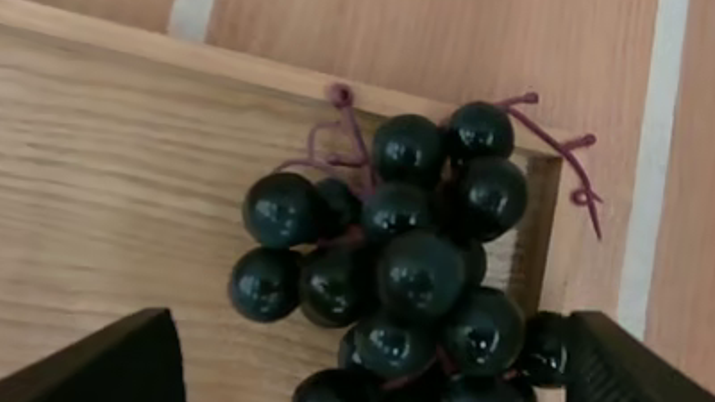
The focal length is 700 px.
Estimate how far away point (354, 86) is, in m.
0.21
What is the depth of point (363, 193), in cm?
20.1
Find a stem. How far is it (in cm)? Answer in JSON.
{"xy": [340, 95], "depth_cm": 20.3}
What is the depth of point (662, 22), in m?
0.26
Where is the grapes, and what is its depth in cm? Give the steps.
Position in the image: (420, 272)
Opposite edges: (389, 306), (453, 244)
Size in the image = sqrt((453 - 389)^2 + (306 - 244)^2) = 89 px
True size ≈ 2.1 cm
Distance = focal length * true size / size in the image = 700 * 2.1 / 89 = 16.5 cm
